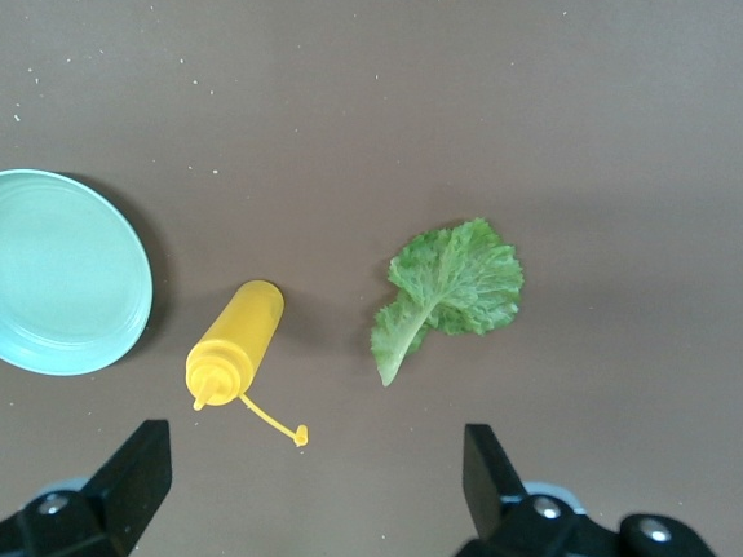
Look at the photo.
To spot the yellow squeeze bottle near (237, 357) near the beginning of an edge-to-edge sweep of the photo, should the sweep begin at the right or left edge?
Left.
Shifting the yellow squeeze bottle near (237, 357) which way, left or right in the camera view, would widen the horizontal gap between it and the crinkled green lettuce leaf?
Left.
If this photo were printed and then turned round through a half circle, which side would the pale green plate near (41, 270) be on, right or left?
Right.
